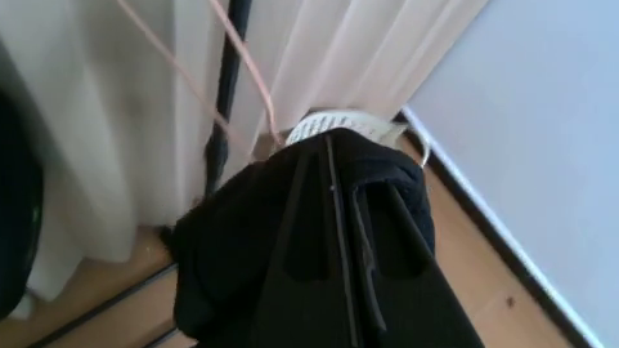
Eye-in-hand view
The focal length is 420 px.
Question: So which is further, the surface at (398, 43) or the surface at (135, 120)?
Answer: The surface at (398, 43) sits farther back.

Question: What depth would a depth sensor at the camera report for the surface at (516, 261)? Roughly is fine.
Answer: Its depth is about 1.50 metres.

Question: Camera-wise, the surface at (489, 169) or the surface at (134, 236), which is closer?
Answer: It looks like the surface at (134, 236) is nearer.

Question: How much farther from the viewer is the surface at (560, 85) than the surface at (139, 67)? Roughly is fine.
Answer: The surface at (560, 85) sits 0.47 metres further back.

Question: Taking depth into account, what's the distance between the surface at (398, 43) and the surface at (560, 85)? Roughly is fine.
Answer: It's about 0.46 metres.

